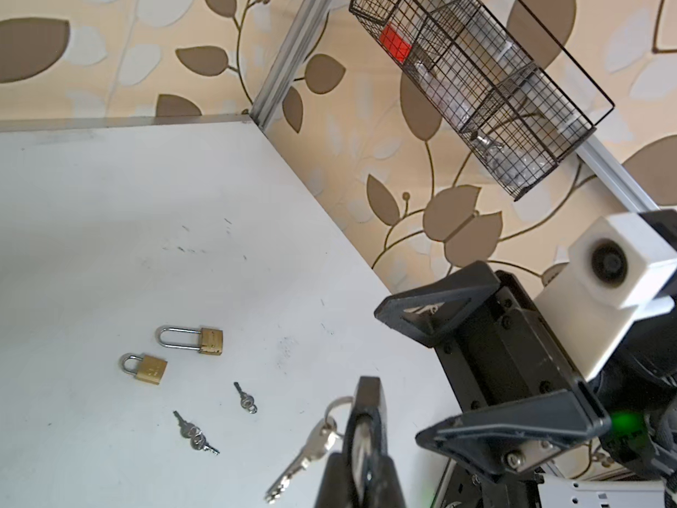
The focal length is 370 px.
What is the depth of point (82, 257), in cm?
42.3
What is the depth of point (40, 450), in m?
0.316
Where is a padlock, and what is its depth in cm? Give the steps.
Pixel: (149, 372)
Opposite edges: (119, 360), (163, 373)
Apparent span = √((163 − 119)² + (373 − 360)²) = 46 px
Actual span ≈ 4.7 cm
Distance = focal length × actual span / apparent span = 370 × 4.7 / 46 = 37.8 cm
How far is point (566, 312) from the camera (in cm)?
20.5
